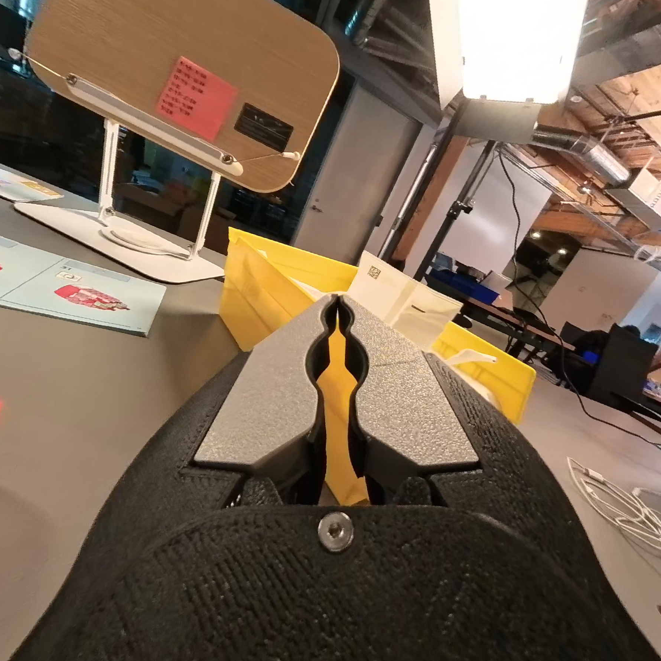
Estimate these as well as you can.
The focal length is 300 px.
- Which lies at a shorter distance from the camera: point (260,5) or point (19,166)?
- Point (260,5)
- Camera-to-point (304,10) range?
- 3.35 m
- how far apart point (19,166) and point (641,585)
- 4.61 m
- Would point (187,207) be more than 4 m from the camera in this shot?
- No
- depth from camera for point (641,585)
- 0.24 m
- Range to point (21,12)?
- 3.23 m
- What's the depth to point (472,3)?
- 0.52 m
